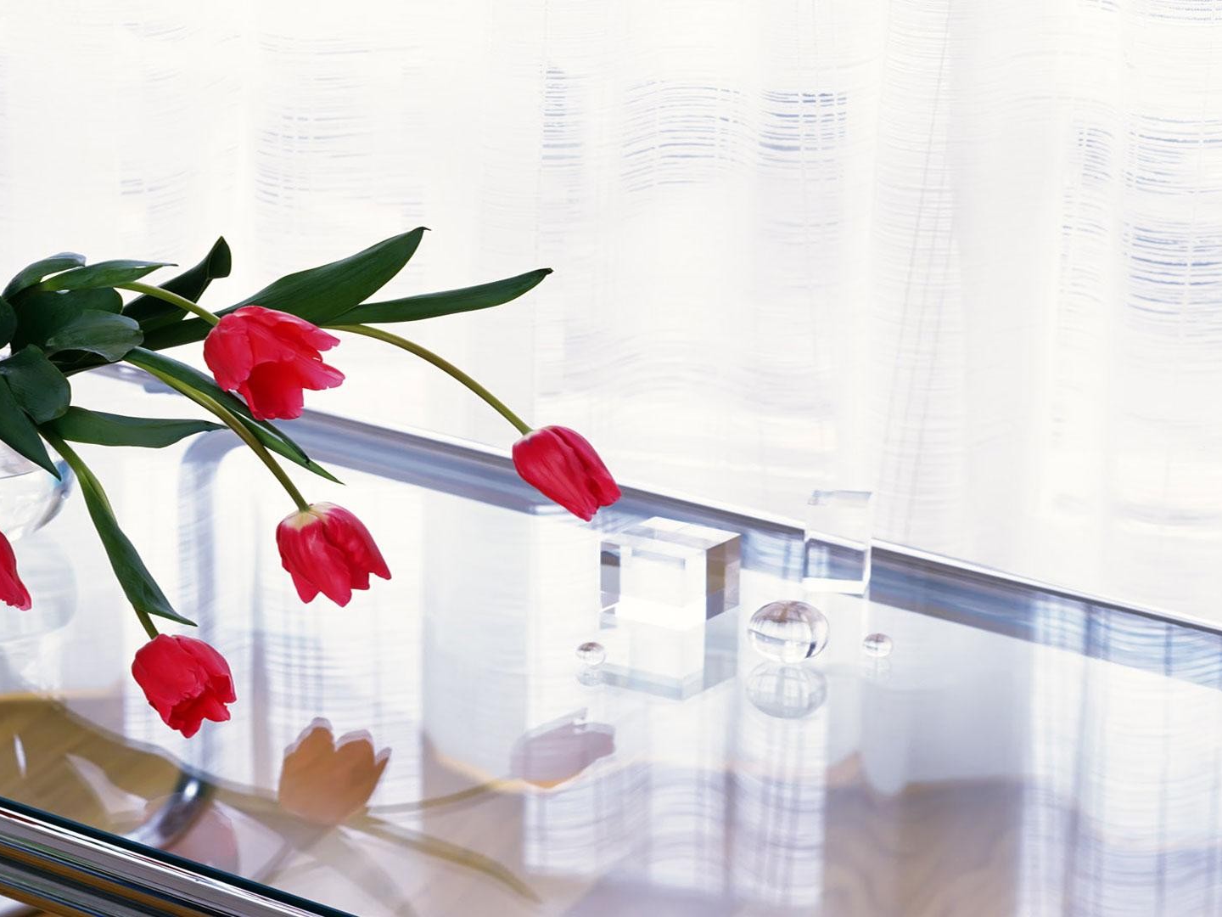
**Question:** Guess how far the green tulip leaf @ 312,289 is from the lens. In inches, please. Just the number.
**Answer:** 53

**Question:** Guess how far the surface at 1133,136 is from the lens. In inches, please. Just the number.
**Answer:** 71

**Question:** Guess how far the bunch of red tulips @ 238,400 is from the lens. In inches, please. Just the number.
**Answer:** 53

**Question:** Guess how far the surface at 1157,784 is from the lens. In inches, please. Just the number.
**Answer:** 49

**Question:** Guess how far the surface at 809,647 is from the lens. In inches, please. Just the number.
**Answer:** 53

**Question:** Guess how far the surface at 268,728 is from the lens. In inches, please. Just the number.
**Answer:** 50

